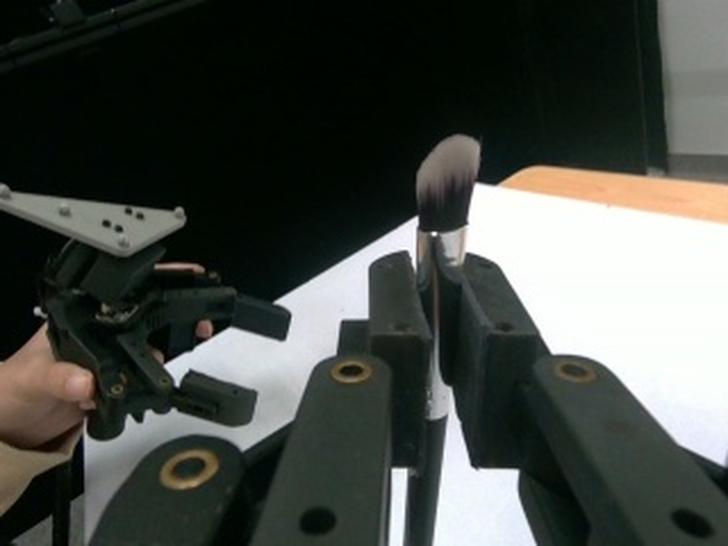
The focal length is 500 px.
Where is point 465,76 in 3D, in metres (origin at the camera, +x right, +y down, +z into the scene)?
(0.288, -0.559, 1.391)

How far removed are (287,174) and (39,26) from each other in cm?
55.1

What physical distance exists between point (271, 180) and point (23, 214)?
984 millimetres

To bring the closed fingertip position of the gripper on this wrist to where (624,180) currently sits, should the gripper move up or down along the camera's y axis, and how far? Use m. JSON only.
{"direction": "up", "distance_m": 0.108}

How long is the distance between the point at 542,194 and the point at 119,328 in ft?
1.54

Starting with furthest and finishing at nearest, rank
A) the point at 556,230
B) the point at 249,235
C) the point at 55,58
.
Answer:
the point at 249,235
the point at 55,58
the point at 556,230

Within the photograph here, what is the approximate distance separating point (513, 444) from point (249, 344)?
42.4cm

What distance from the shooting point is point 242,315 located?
0.34m

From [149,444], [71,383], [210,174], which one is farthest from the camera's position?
[210,174]

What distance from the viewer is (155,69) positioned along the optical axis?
102.9 cm

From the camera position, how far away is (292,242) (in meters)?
1.29

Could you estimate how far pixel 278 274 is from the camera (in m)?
1.29

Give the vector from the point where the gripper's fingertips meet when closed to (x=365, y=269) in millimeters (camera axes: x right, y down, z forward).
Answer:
(-12, -10, 414)

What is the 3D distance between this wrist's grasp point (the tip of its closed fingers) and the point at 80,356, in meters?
0.23

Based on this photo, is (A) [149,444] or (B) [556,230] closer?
(A) [149,444]

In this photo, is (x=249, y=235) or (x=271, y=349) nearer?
(x=271, y=349)

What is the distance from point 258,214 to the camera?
122.6cm

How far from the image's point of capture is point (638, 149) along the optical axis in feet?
4.07

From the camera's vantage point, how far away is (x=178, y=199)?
3.712 feet

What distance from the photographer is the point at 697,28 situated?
1454mm

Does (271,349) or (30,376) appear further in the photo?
(271,349)

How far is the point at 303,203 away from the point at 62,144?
52.8cm

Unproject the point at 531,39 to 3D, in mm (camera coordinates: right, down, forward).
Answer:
(452, -630, 1312)

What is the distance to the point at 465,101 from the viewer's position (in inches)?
55.61

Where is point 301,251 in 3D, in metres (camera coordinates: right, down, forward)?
(-0.162, -0.057, 1.306)

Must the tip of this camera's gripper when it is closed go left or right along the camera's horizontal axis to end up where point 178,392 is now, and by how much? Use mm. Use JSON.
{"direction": "left", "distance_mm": 112}

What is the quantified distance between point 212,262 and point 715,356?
1.09m
